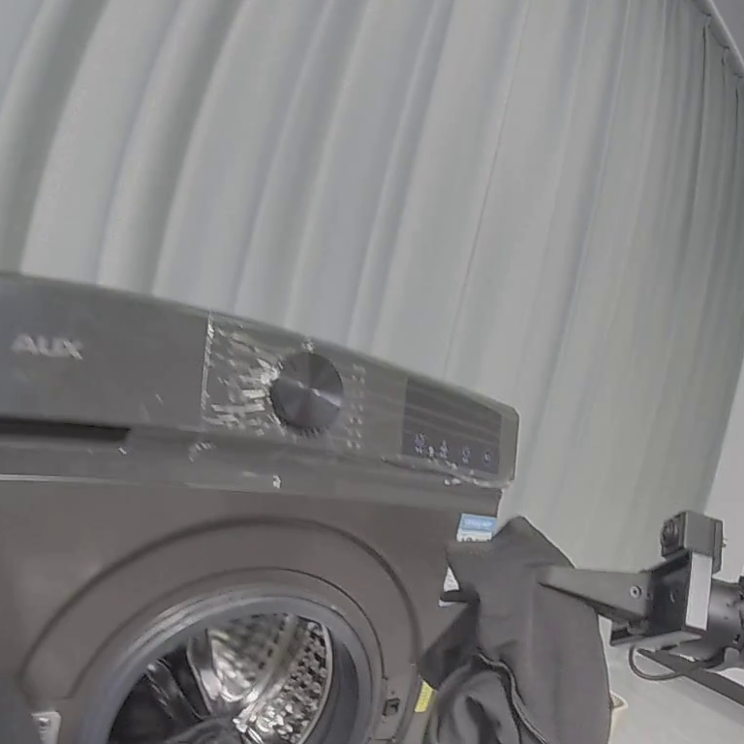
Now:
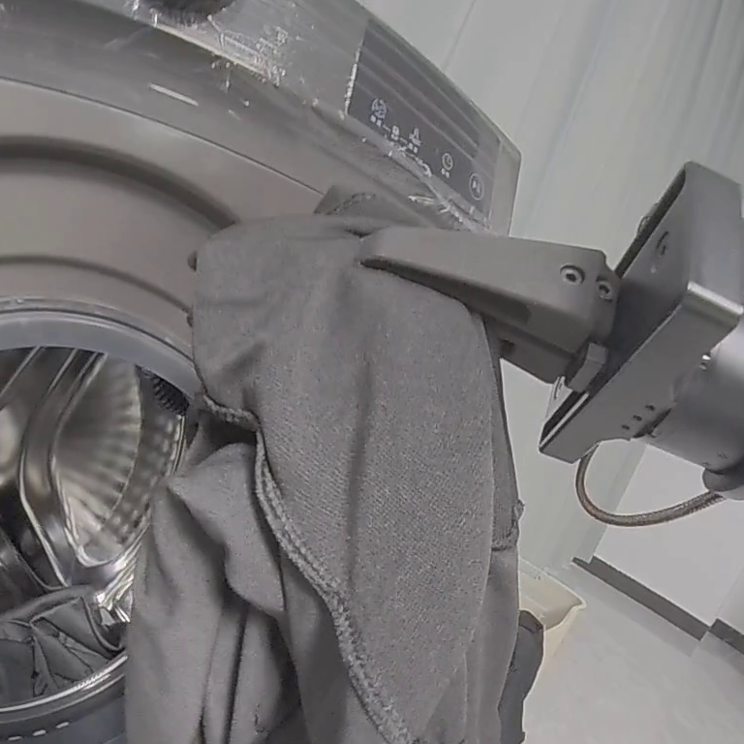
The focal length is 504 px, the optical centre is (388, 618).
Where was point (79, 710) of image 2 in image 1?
out of view
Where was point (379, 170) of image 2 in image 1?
[424, 480]
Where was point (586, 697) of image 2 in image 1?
out of view
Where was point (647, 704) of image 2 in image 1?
out of view
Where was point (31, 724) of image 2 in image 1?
out of view
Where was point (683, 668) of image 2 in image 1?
out of view
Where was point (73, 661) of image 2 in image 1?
out of view
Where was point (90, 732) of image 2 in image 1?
out of view
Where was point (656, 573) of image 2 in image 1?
hidden
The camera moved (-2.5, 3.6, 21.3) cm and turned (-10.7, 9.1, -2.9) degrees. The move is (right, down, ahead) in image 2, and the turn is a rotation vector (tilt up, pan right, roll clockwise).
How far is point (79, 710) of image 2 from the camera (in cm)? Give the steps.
In image 1: out of view, so can't triangulate
Depth by eye ≈ 37.4 cm
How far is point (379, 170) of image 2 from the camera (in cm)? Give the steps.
In image 1: (424, 480)
Lens distortion: too large to triangulate
Depth by eye ≈ 23.6 cm
